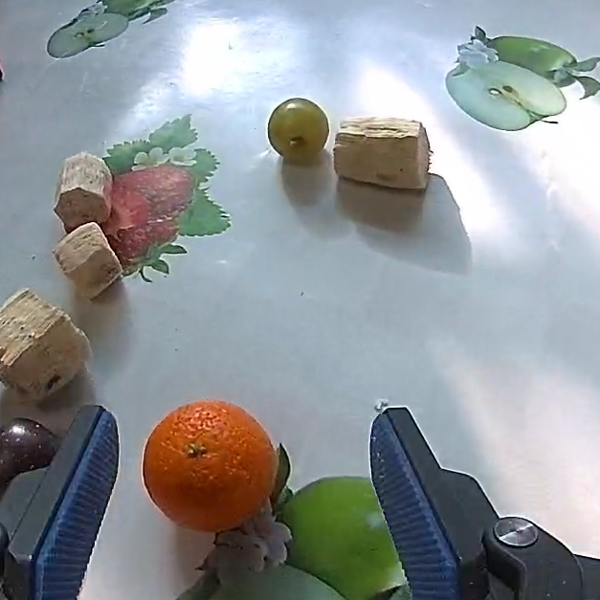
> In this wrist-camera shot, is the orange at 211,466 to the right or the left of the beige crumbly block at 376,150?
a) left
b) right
a) left
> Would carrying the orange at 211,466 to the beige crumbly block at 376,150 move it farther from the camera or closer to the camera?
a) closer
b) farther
b) farther
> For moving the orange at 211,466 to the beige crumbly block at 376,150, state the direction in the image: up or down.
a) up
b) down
a) up
